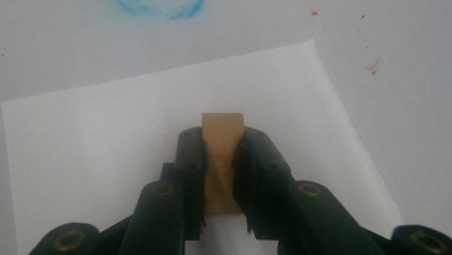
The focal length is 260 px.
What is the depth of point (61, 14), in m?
0.129
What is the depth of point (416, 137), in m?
0.124
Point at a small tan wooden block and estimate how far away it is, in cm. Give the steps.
Position in the image: (221, 124)
Edge pixels: (223, 113), (223, 213)
Size in pixels = 213 − 113 = 100 px
Real size ≈ 3.6 cm
Depth = focal length × real size ÷ size in pixels = 260 × 3.6 ÷ 100 = 9.4 cm
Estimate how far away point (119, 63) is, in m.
0.123
